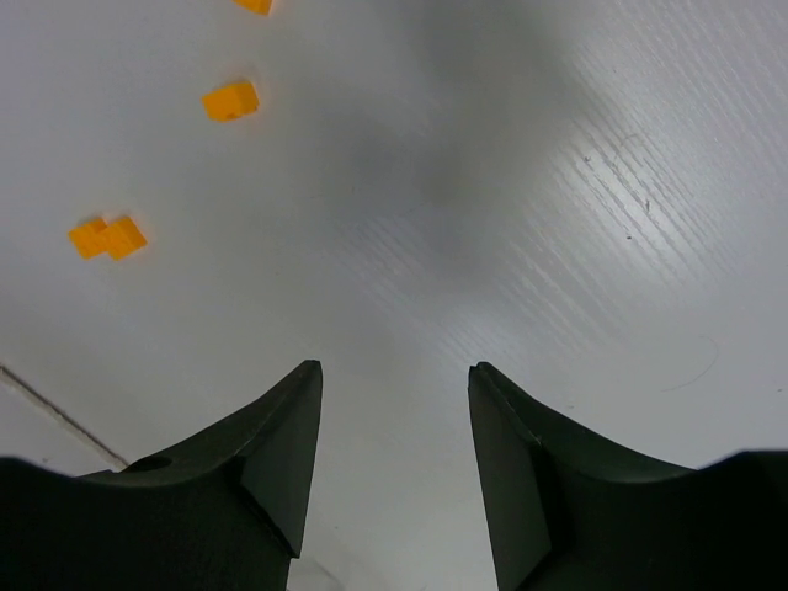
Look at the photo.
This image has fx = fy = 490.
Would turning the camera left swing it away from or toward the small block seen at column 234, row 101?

Toward

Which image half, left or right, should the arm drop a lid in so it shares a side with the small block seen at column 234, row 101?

Left

